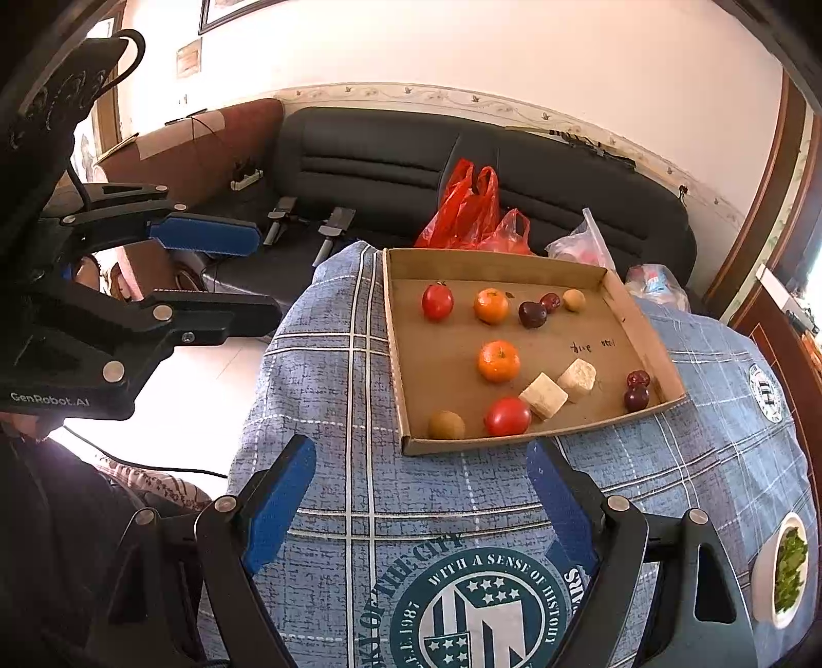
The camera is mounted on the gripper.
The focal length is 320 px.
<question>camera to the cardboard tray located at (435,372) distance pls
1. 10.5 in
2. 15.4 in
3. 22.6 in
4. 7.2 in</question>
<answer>1</answer>
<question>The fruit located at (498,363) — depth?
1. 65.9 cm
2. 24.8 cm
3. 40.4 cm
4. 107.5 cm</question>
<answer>2</answer>
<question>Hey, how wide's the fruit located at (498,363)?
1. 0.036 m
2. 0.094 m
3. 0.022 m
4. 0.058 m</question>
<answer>1</answer>
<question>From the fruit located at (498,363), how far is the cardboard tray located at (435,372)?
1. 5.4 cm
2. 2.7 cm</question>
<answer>1</answer>
